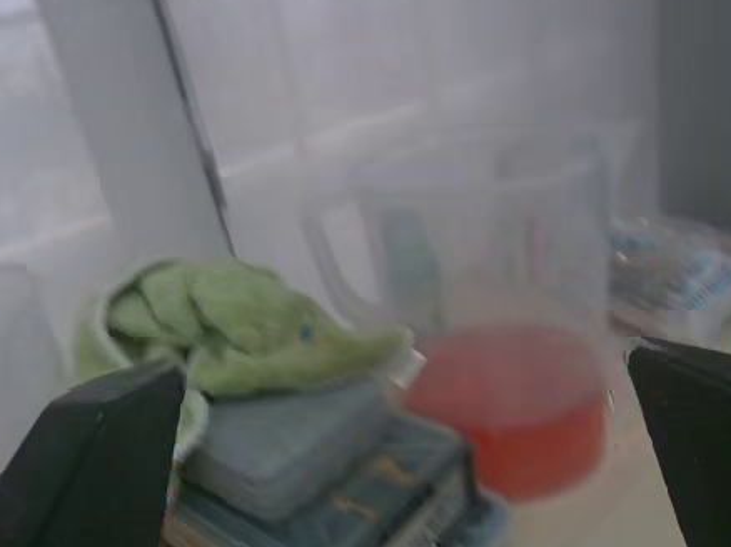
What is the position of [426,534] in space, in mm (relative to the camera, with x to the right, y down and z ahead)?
(37, 162, 401)

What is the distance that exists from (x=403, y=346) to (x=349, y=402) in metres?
0.060

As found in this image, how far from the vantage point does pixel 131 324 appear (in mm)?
458

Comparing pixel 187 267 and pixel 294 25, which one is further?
pixel 294 25

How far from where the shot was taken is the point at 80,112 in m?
0.623

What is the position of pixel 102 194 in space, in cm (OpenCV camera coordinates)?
(-26.2, -7.8, 65.2)

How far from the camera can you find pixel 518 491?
47.8 centimetres

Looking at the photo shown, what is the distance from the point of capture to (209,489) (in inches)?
15.81

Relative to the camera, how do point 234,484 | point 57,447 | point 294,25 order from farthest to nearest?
point 294,25 → point 234,484 → point 57,447

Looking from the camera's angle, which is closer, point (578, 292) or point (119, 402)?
point (119, 402)

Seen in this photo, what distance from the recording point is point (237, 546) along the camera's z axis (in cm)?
38.4

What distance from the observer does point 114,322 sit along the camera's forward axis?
46.0 cm

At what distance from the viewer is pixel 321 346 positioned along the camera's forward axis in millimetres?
432

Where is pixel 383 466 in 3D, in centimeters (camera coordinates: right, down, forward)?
(1.1, 12.7, 42.9)

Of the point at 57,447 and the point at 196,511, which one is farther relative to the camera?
the point at 196,511

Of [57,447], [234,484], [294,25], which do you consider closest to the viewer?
[57,447]

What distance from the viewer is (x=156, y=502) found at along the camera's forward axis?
0.281ft

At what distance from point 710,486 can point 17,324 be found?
1.252 ft

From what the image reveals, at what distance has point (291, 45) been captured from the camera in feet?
2.430

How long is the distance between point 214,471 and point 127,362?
0.095m

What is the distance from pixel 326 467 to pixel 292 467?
2.6cm

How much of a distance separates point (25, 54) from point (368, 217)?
35.8 cm

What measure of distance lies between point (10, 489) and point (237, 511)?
368mm
